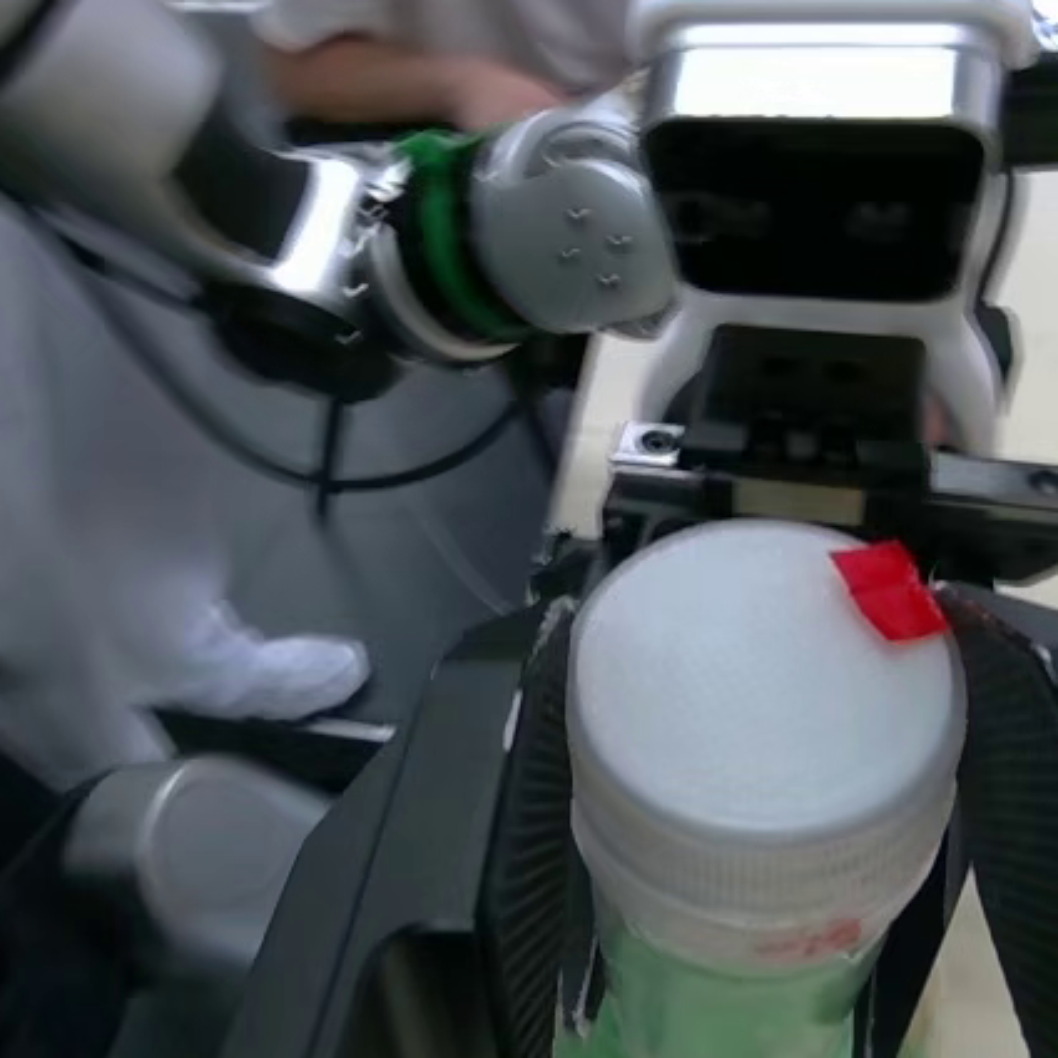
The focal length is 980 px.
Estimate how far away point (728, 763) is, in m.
0.084
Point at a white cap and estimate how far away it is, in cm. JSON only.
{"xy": [770, 748], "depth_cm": 8.5}
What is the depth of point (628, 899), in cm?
9.4
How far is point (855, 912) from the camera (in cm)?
9.2
